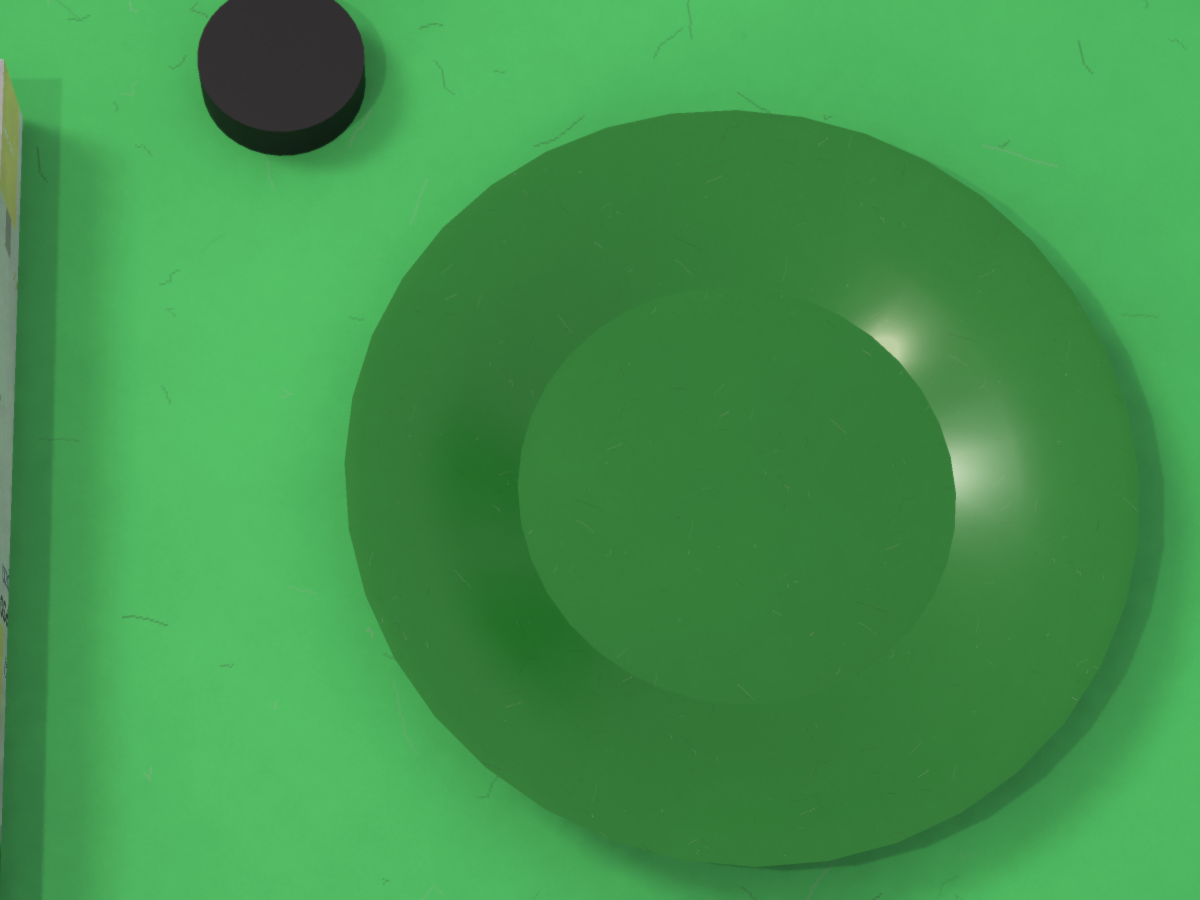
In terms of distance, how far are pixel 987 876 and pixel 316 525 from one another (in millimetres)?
160

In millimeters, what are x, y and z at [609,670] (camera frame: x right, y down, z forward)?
(2, 46, 544)

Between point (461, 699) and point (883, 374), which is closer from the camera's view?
point (461, 699)

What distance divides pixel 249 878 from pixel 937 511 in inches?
6.53

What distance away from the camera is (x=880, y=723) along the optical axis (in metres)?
0.539

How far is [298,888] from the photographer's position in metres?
0.529

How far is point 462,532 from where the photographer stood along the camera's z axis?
54.6 cm

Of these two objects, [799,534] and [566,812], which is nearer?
[566,812]

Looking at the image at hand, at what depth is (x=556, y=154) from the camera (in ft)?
1.867

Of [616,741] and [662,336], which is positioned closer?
[616,741]

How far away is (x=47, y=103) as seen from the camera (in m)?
0.585

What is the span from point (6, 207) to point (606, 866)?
0.622 ft

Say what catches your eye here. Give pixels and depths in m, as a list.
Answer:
- cap (282, 73): 0.577 m

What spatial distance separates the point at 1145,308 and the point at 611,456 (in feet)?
0.419

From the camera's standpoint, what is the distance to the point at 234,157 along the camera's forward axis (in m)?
0.583

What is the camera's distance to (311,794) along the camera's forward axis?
536 millimetres

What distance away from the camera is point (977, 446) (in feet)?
1.852

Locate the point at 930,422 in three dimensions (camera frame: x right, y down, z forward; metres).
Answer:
(0.073, -0.006, 0.569)
